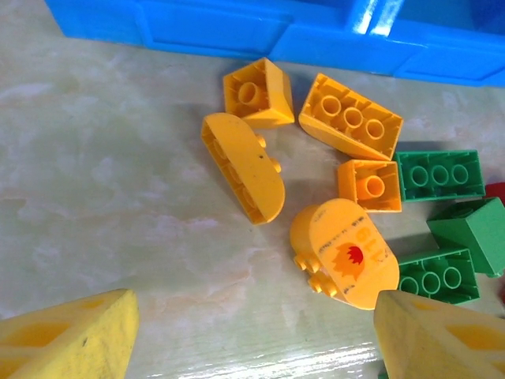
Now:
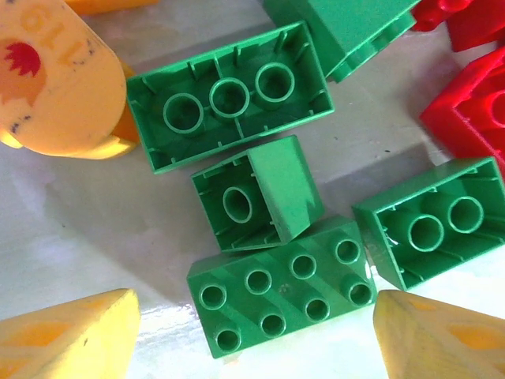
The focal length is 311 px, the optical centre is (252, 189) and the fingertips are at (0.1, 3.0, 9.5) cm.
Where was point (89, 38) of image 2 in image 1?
[386, 248]
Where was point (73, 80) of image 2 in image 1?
[377, 270]
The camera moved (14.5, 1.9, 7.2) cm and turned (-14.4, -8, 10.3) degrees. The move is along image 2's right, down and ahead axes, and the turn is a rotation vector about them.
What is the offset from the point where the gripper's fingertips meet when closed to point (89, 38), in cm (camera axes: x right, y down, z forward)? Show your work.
Match in image 1: (386, 248)
Lens distortion: small
Corrected for the turn = (386, 248) rotated by (14.4, 8, -10.3) degrees = (442, 140)
Parallax in x = 442 - 89 = 353 px
Pixels from centre = 442 - 252 = 190 px
Depth = (focal length × move right - pixels from centre × move ahead) / parallax = (311 × 14.5 - 190 × 7.2) / 353 = (4509.5 - 1368) / 353 = 3141.5 / 353 = 8.9 cm
Right of the camera = (x - centre x) × depth / focal length = (89 - 252) × 8.9 / 311 = -4.7 cm
Down from the camera = (y - centre y) × depth / focal length = (38 - 189) × 8.9 / 311 = -4.3 cm
From the fingertips = (right, down, depth) - fingertips = (-4.7, -4.3, 8.9) - (0.1, 3.0, 9.5) = (-4.8, -7.3, -0.6) cm
Between the fingers? no
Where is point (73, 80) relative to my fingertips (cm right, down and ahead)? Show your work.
Match in image 1: (377, 270)
Lens distortion: small
Corrected for the turn = (377, 270) rotated by (14.4, 8, -10.3) degrees = (433, 165)
Parallax in x = 433 - 73 = 360 px
Pixels from centre = 433 - 252 = 181 px
Depth = (focal length × move right - pixels from centre × move ahead) / parallax = (311 × 14.5 - 181 × 7.2) / 360 = (4509.5 - 1303.2) / 360 = 3206.3 / 360 = 8.9 cm
Right of the camera = (x - centre x) × depth / focal length = (73 - 252) × 8.9 / 311 = -5.1 cm
Down from the camera = (y - centre y) × depth / focal length = (80 - 189) × 8.9 / 311 = -3.1 cm
From the fingertips = (right, down, depth) - fingertips = (-5.1, -3.1, 8.9) - (0.1, 3.0, 9.5) = (-5.2, -6.1, -0.6) cm
Between the fingers? no
